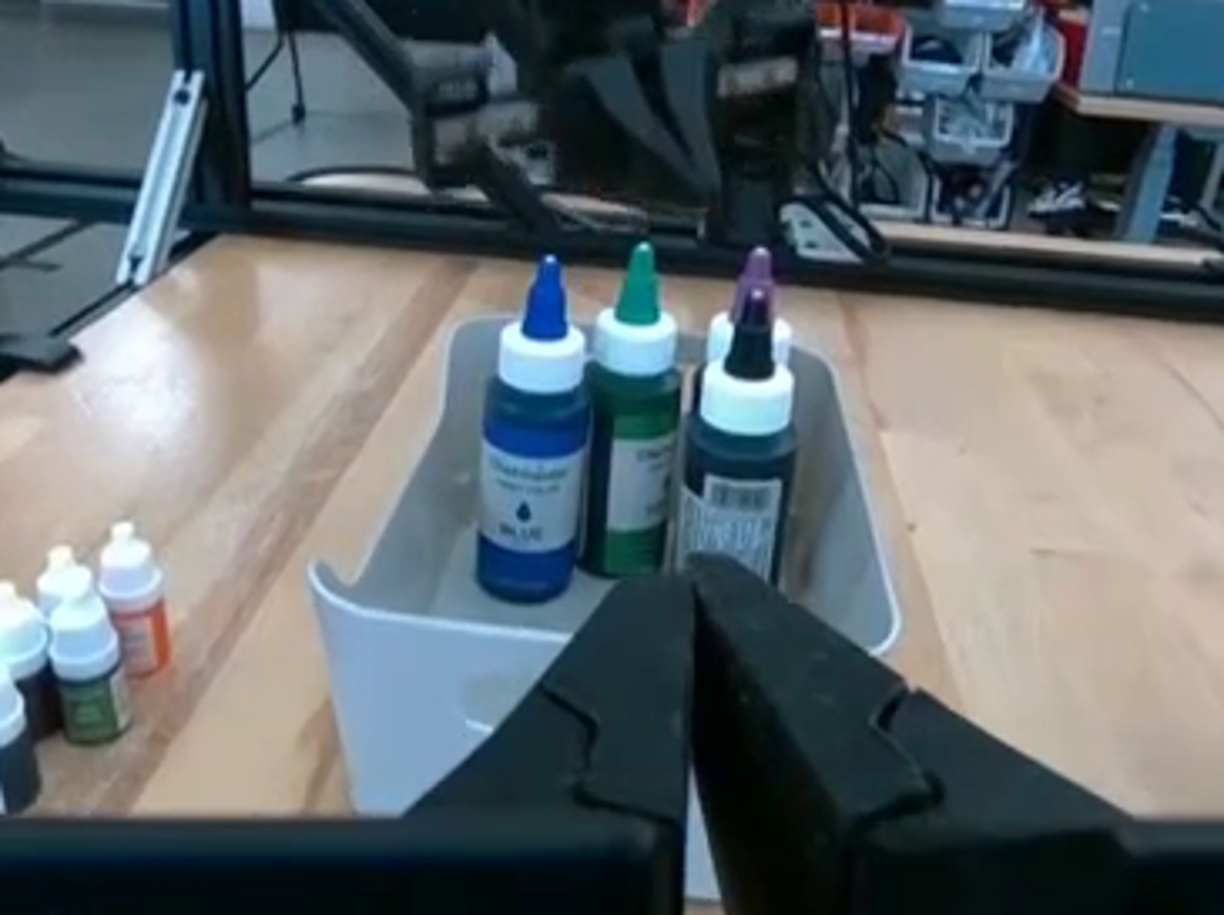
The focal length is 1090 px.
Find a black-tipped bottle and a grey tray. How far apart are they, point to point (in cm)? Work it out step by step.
Black-tipped bottle: at (742, 440), depth ≈ 32.5 cm
Grey tray: at (444, 651), depth ≈ 23.6 cm
Offset in the image plane ≈ 8.9 cm
Depth offset = 32.5 − 23.6 = 8.9 cm
Total distance = √(offset in the image plane² + depth offset²) = √(8.9² + 8.9²) = 12.6 cm
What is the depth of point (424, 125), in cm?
43.8
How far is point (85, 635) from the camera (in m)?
0.298
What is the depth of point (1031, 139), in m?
2.215
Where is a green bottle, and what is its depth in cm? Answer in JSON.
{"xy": [635, 383], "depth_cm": 36.7}
